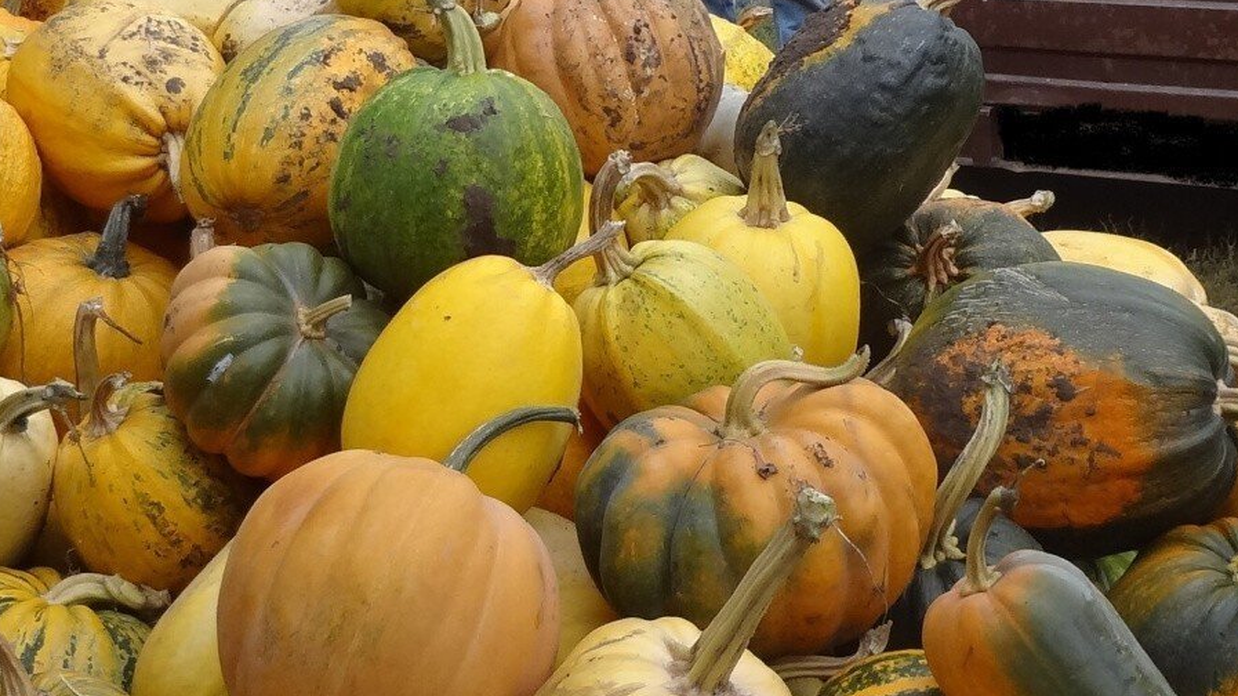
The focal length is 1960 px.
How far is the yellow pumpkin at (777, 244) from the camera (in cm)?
293.0
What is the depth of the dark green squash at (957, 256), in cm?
332.4
